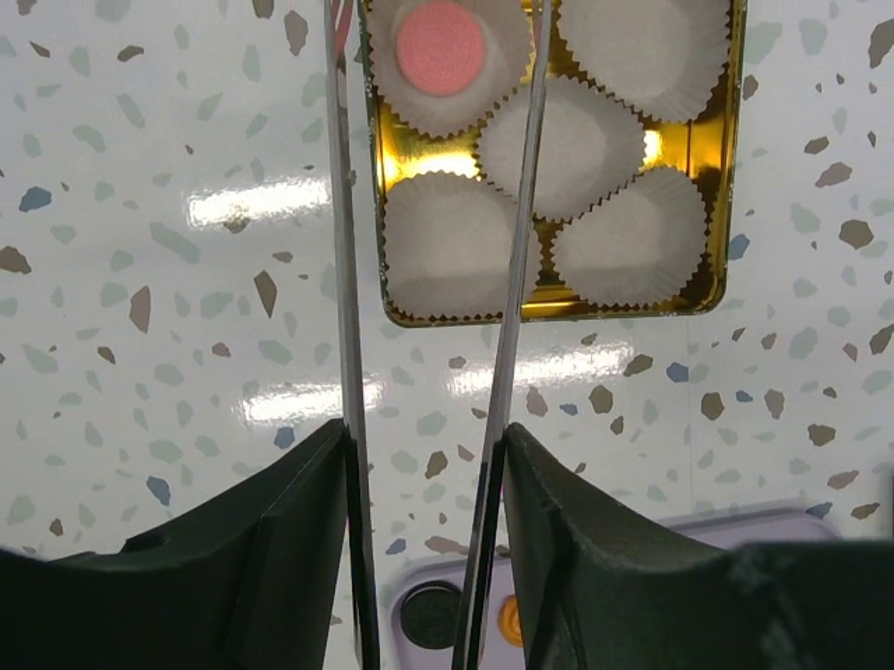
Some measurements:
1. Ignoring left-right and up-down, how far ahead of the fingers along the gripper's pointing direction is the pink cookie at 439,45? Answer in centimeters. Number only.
21.0
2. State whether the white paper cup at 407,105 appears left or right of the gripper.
left
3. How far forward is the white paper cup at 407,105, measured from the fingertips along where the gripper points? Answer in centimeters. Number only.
18.5
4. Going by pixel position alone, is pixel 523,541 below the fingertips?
yep
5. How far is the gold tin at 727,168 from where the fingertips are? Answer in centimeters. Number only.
20.7
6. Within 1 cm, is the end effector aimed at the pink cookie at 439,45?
nope
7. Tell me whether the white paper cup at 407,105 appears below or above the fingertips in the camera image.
above
